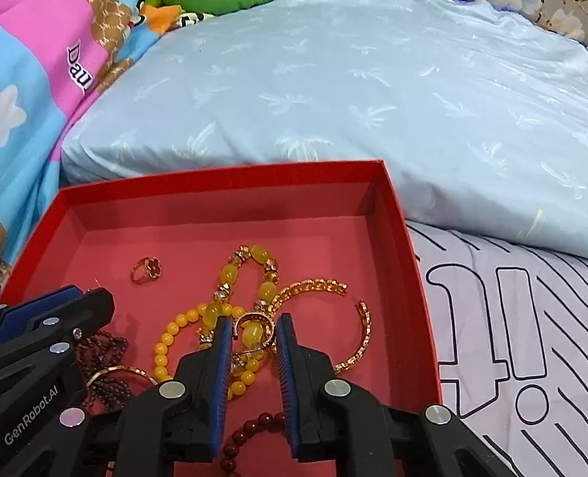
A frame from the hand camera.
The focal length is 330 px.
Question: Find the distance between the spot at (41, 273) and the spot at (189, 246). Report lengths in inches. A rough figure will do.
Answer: 5

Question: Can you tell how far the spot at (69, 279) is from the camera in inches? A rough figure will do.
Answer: 8

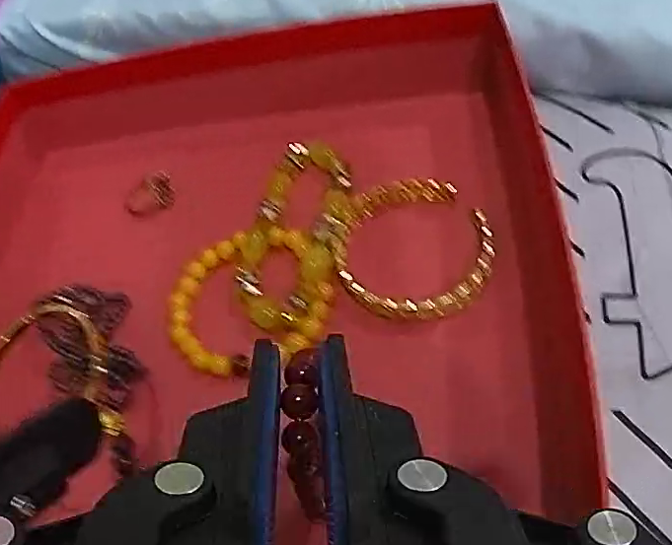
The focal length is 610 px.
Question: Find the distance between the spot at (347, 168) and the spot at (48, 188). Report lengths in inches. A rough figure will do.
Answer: 6

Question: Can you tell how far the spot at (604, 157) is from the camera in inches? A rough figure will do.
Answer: 9

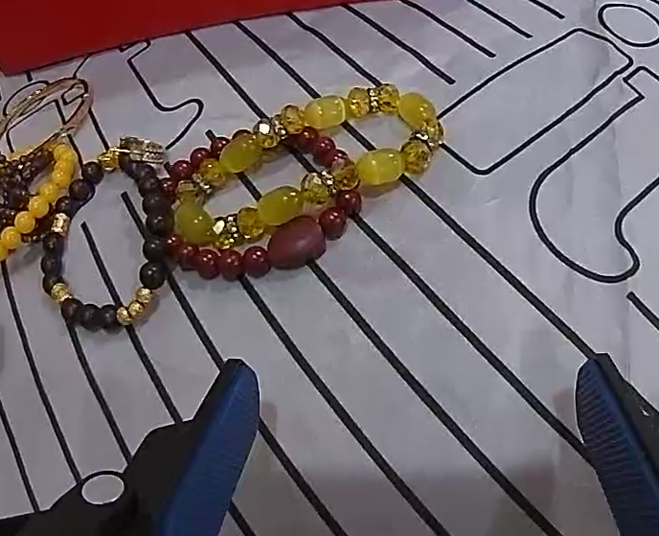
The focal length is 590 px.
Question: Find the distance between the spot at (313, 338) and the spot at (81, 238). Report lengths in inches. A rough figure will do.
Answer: 4

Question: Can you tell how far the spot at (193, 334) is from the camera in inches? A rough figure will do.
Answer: 7

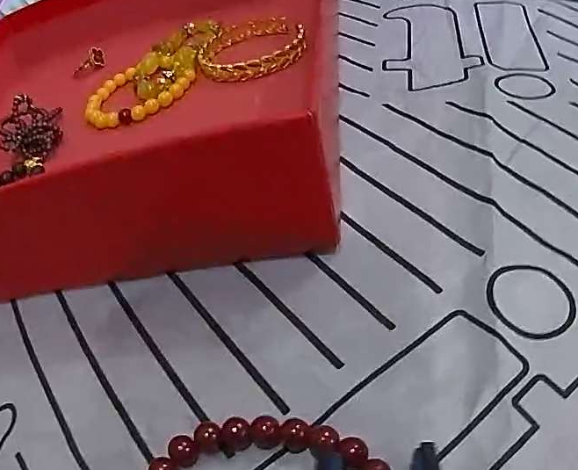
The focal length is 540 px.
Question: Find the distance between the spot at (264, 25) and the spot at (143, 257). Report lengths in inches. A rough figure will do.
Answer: 7

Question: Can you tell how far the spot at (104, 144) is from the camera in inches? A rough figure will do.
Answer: 10

